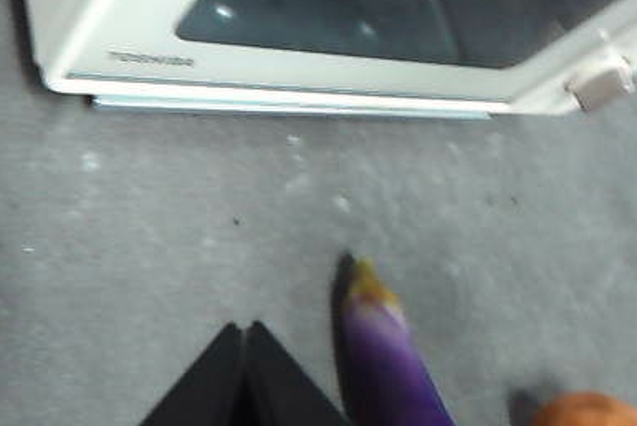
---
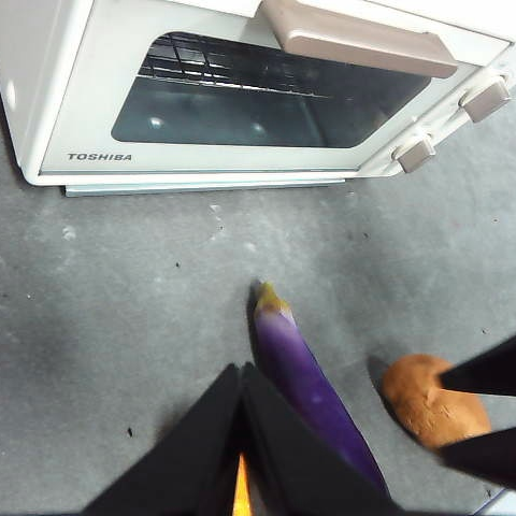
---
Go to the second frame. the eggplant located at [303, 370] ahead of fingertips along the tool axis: 18.2cm
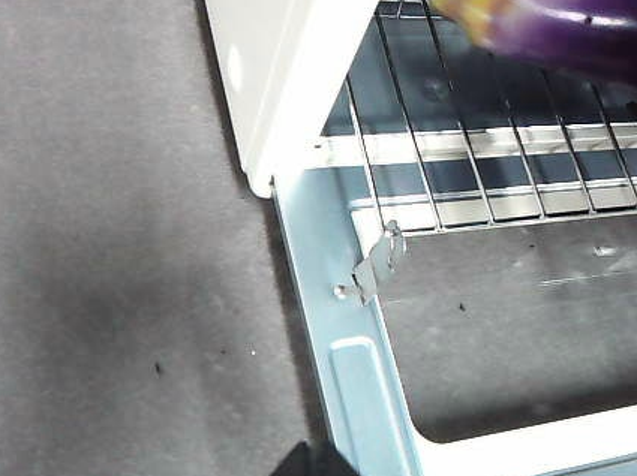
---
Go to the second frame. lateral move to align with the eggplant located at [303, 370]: 4.2cm right
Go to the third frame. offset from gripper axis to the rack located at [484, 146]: 7.9cm right, then 2.5cm up
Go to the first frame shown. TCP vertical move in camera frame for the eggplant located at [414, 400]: down
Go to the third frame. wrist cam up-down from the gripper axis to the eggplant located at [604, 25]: 7.6cm up
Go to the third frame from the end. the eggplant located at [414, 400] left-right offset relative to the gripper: 7.5cm right
